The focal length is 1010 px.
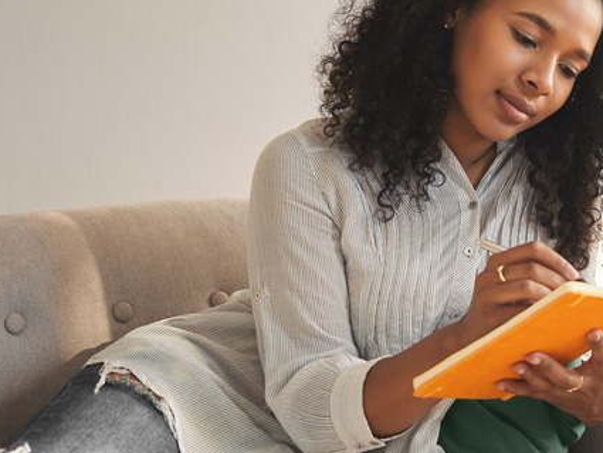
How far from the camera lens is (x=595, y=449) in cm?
142

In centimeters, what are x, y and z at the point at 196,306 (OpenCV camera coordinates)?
(-17, 13, 165)

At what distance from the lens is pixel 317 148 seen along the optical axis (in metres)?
1.40

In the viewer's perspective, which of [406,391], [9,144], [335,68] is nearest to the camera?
[406,391]

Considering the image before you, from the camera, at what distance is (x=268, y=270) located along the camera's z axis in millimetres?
1327

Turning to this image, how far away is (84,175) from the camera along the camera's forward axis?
216 centimetres

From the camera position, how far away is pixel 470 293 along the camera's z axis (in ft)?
4.60

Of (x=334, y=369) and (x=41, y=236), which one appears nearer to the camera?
(x=334, y=369)

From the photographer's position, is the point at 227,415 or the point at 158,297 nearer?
the point at 227,415

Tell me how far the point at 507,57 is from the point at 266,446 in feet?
1.96

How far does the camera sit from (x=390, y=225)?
1.39 meters

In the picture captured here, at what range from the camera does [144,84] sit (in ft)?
7.12

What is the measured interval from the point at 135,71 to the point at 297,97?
14.6 inches

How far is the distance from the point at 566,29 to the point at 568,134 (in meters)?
0.23

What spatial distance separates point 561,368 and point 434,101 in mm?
448

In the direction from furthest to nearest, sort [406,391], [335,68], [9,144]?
[9,144] → [335,68] → [406,391]

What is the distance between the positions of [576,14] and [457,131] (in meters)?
0.23

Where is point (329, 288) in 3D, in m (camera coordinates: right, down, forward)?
(0.04, 0.08, 1.32)

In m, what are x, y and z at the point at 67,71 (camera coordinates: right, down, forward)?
(-0.50, -0.33, 2.12)

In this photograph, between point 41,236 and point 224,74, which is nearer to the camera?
point 41,236

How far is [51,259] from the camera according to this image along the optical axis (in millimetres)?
1515

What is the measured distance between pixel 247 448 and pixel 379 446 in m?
0.17

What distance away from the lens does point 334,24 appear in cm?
225
